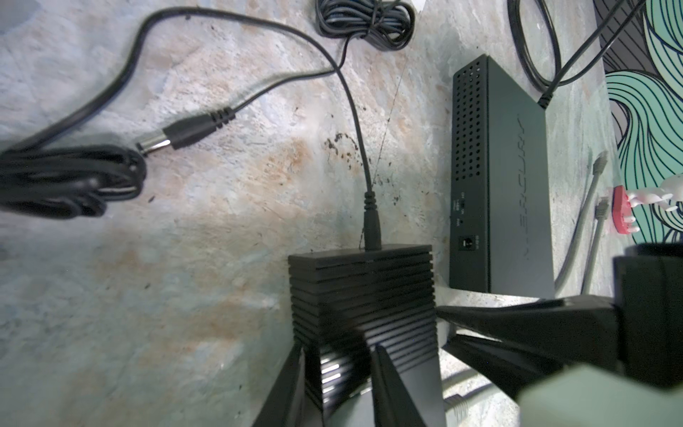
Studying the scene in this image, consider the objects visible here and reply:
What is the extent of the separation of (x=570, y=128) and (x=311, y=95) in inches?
15.83

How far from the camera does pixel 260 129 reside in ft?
0.36

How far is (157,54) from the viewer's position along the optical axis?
0.09 m

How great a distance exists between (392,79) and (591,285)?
0.38 meters

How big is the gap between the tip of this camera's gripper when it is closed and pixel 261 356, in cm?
3.1

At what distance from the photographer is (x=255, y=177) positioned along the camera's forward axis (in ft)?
0.35

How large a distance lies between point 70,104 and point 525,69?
0.37m

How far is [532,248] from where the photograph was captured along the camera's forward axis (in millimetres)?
182

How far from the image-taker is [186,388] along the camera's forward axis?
8.5cm

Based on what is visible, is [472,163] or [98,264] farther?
[472,163]

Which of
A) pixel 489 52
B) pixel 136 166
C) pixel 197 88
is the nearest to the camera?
pixel 136 166

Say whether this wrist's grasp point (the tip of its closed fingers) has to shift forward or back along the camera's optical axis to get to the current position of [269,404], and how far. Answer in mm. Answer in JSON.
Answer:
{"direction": "back", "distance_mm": 29}

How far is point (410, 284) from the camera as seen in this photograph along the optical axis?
4.25 inches

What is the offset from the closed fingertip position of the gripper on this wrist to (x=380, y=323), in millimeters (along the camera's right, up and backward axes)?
(18, 12, -3)

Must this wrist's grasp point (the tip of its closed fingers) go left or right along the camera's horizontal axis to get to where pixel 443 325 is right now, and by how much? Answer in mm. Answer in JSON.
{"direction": "right", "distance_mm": 64}

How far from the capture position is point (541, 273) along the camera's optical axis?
0.614 feet

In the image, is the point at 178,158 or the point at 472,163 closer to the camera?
the point at 178,158

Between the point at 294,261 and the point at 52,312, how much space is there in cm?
7.4

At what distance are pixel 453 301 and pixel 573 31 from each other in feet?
1.61

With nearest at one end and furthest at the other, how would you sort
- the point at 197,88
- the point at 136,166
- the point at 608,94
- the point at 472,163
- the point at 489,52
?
the point at 136,166 < the point at 197,88 < the point at 472,163 < the point at 489,52 < the point at 608,94

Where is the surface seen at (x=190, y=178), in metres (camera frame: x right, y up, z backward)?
(-0.057, 0.015, -0.093)

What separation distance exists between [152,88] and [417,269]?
128mm

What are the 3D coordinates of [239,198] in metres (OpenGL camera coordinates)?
(-0.041, 0.008, -0.101)

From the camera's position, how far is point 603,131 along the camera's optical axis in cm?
41.9

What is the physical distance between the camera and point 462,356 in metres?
0.13

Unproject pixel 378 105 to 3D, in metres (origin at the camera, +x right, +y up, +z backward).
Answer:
(0.026, 0.066, -0.148)
